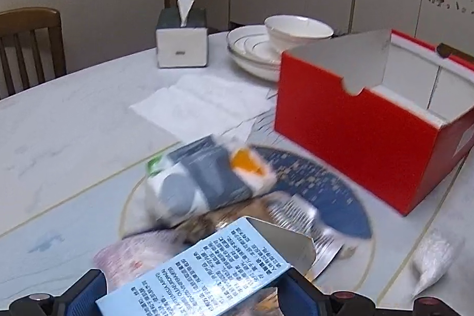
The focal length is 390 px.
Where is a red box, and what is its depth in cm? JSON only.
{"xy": [392, 113], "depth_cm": 33.2}
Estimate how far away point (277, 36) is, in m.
0.558
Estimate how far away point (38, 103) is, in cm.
56.2
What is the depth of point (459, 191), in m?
0.394
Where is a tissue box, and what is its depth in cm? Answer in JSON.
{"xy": [180, 46], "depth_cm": 62.4}
